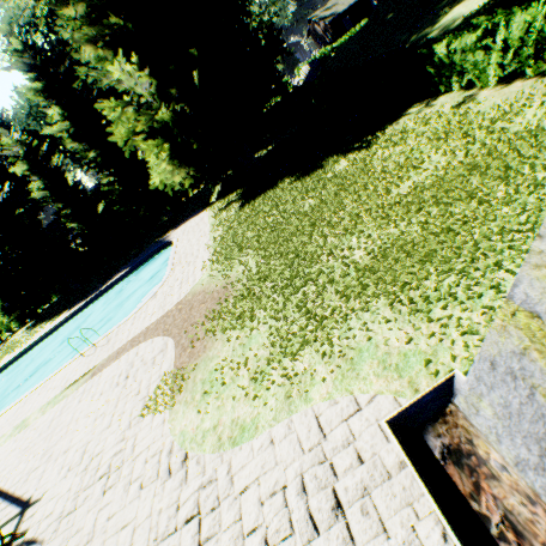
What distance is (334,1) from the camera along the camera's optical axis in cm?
6074

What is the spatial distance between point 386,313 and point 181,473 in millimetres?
4708

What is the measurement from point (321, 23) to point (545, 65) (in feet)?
199

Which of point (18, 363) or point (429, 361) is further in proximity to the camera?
point (18, 363)

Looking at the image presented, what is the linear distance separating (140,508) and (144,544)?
80 centimetres

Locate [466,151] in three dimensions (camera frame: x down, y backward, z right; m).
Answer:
(-3.07, -9.57, 4.92)

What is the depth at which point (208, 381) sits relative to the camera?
865 cm

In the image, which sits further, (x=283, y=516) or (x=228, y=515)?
(x=228, y=515)

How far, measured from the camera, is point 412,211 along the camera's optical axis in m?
9.07

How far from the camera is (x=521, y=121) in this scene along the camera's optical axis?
9.16m

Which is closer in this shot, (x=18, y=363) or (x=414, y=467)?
(x=414, y=467)

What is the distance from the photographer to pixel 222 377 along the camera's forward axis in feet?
27.8

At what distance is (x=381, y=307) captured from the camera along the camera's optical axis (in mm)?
7063

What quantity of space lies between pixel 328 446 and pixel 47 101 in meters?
32.3

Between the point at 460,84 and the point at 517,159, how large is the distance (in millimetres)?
7081

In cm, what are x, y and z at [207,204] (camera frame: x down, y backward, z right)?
(-480, -2728, -453)

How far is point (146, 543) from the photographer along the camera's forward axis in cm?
617

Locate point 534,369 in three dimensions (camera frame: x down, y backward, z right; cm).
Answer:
(20, -75, 54)

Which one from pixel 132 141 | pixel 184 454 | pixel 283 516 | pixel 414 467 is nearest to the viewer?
pixel 414 467

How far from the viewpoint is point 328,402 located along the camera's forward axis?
6.05 meters

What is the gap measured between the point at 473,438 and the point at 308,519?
14.9 feet

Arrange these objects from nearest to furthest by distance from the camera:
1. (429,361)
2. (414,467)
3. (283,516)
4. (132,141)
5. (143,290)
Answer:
(414,467) → (283,516) → (429,361) → (132,141) → (143,290)

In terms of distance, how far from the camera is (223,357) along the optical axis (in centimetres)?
927
